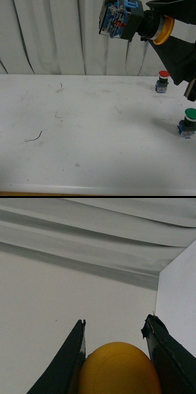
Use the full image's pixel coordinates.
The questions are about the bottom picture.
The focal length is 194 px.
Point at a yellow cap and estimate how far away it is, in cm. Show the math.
Pixel: (118, 369)
Opposite edges: (81, 368), (154, 368)
Size in pixels = 154 - 81 = 73 px
Physical size ≈ 3.1 cm
Distance = focal length · physical size / size in pixels = 194 · 3.1 / 73 = 8.2 cm
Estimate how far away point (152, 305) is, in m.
0.895
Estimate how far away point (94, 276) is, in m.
0.917
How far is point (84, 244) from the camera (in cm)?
77.2
